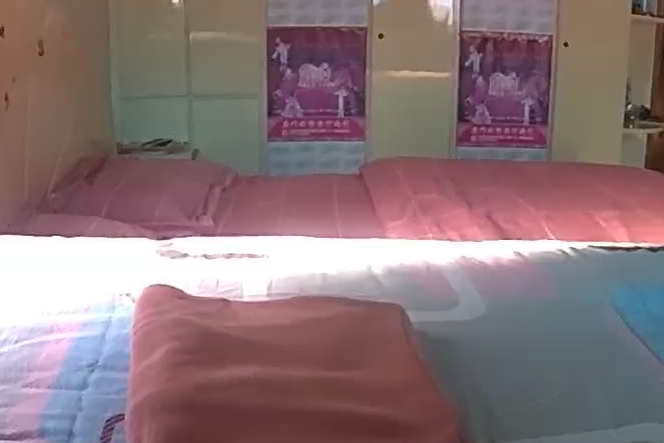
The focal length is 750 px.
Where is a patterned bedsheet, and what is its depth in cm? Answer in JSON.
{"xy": [588, 353], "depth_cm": 69.3}
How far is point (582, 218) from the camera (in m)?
1.776
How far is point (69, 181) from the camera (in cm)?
203.2
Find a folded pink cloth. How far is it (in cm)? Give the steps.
Position in the image: (283, 393)
Endpoints: (128, 394), (445, 394)
Apparent span = 445 - 128 = 317 px
Real span: about 24.3 cm
Distance from the camera = focal length * real span / apparent span = 750 * 24.3 / 317 = 57.5 cm
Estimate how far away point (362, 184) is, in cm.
223.6
